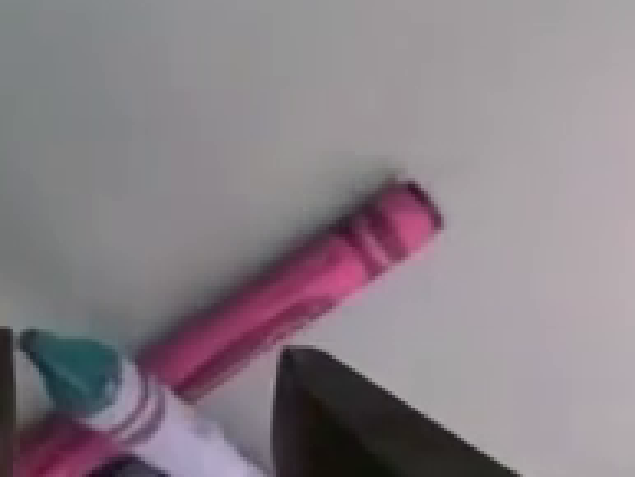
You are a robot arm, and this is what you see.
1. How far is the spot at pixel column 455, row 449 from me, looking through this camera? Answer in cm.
8.6
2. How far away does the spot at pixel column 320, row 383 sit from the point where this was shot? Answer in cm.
9.8
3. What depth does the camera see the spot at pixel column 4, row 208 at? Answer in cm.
11.7
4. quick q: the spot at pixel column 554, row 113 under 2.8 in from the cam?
No
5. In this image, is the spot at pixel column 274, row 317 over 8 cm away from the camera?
Yes
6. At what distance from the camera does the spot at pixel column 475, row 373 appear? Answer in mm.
192
